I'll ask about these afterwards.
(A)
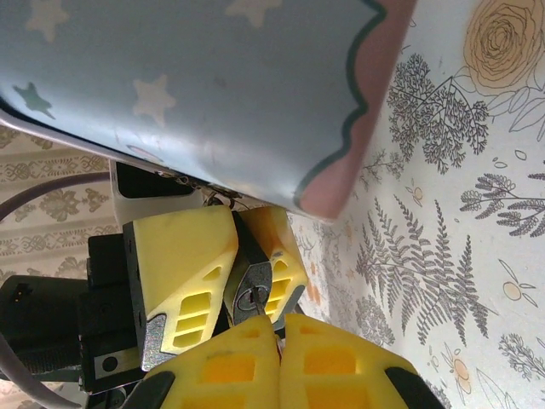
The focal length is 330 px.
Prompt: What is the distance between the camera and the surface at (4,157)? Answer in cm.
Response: about 62.1 centimetres

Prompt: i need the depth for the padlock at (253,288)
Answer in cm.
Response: about 10.7 centimetres

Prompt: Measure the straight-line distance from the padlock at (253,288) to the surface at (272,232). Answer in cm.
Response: about 1.9 centimetres

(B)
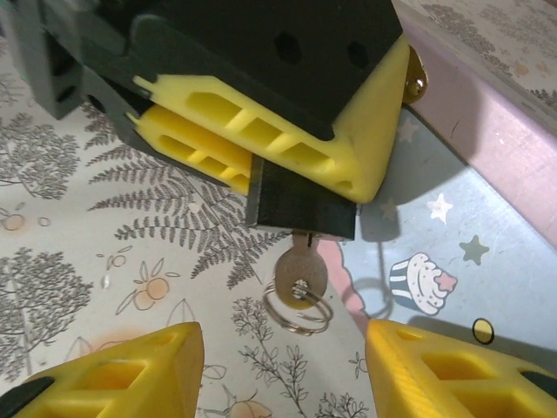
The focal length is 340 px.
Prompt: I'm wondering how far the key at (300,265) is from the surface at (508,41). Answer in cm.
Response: about 38.9 centimetres

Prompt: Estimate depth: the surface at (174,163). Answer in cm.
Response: about 10.2 centimetres

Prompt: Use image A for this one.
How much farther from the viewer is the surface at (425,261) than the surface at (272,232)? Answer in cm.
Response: about 9.2 centimetres

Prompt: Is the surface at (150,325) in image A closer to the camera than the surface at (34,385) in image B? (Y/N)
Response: N

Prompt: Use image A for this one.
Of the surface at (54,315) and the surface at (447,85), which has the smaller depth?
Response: the surface at (447,85)

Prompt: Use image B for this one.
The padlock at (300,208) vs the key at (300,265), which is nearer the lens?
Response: the padlock

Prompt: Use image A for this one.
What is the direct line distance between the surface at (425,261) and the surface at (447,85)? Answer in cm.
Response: about 10.1 centimetres

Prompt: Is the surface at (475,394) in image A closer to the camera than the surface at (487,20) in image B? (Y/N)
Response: Y

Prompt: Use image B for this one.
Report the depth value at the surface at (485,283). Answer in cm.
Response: about 8.3 centimetres

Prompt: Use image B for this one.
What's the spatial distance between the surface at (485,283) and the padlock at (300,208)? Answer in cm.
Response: about 4.9 centimetres

